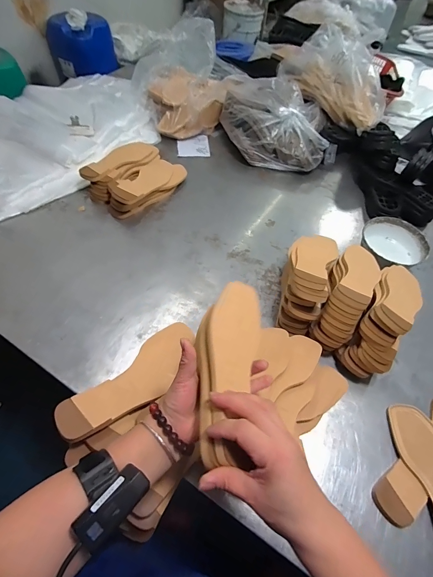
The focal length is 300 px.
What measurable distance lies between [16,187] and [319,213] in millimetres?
811

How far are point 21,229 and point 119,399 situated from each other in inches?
22.28

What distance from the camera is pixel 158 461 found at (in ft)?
1.14

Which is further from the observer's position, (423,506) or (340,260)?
(340,260)

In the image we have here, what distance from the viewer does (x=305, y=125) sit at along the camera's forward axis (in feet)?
2.78

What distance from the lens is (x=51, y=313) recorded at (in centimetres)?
64.7

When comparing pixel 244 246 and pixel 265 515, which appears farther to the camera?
pixel 244 246

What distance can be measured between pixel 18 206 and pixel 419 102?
1382mm

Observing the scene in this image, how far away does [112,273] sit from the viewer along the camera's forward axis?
27.42 inches

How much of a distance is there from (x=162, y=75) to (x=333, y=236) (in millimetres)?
744

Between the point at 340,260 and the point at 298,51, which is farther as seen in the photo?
the point at 298,51

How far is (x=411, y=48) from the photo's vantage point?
1.37 meters

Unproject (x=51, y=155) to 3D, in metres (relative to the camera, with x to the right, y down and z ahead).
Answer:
(-0.462, -0.374, 0.845)

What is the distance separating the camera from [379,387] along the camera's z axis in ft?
1.88

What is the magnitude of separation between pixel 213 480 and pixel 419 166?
0.85 m

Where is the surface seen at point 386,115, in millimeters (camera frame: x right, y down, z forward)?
(602, -614, 1068)

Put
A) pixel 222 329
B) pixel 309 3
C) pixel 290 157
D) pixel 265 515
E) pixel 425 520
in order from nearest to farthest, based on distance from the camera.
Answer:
pixel 265 515, pixel 222 329, pixel 425 520, pixel 290 157, pixel 309 3

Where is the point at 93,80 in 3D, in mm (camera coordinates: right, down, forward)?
(-456, -772, 1117)

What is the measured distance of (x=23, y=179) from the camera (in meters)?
0.81

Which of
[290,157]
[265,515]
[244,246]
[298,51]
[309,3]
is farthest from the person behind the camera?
[309,3]

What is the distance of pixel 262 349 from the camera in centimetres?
53.4

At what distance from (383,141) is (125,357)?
2.775 ft

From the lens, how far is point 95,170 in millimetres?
776
